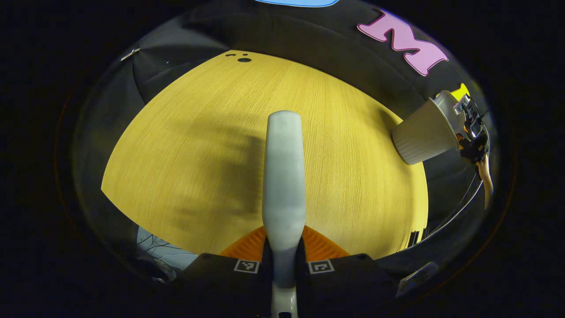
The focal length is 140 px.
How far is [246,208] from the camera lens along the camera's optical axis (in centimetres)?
20.1

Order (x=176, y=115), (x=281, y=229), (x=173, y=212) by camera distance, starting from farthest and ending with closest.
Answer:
(x=176, y=115), (x=173, y=212), (x=281, y=229)

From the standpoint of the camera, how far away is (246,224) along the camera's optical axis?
190 mm

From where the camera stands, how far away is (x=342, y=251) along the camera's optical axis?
0.273 feet

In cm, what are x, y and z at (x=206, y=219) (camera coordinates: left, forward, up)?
(11.6, 17.5, -10.0)

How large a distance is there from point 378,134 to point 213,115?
0.48 metres

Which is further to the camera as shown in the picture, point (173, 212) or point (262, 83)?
point (262, 83)

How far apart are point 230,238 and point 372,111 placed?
2.026 feet

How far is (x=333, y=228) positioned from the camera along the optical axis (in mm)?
222

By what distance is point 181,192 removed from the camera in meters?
0.18

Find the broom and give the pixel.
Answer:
[284,176]

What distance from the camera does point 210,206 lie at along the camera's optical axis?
18.7 centimetres

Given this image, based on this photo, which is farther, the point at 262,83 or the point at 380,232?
the point at 262,83

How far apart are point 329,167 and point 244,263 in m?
0.25

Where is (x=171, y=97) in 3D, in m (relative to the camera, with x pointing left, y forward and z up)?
(0.283, 0.239, 0.186)

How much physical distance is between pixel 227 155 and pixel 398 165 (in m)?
0.50

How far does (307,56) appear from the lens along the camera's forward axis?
0.41 meters

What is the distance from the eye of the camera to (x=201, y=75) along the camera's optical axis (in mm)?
294
